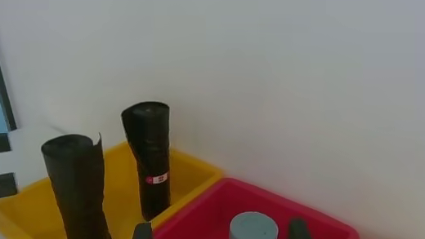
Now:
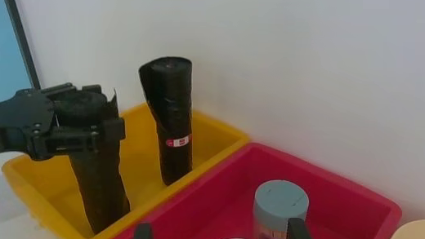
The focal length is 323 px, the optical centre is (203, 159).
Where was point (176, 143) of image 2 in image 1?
[155, 180]
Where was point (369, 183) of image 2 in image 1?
[331, 211]
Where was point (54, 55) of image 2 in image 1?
[33, 97]
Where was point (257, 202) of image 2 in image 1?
[232, 233]
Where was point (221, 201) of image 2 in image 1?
[199, 233]
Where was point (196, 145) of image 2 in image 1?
[174, 181]
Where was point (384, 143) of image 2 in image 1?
[340, 176]
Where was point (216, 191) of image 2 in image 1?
[194, 224]
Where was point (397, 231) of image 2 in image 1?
out of view
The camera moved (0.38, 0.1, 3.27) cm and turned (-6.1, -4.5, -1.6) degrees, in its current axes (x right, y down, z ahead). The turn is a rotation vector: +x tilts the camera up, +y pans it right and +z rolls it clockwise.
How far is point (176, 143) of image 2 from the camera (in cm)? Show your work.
Match in image 1: (155, 180)
Lens distortion: small
Without the rotation = (155, 180) rotated by (6.1, 4.5, 1.6) degrees = (181, 145)
Shift in x = 181 − 176 = 5 px, too small to triangulate
Depth by eye ≈ 38.3 cm
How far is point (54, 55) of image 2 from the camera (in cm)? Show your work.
Match in image 1: (33, 97)
Lens distortion: small
Without the rotation = (33, 97) rotated by (6.1, 4.5, 1.6) degrees = (62, 59)
Shift in x = 62 − 54 = 8 px, too small to triangulate
Depth by eye ≈ 68.4 cm
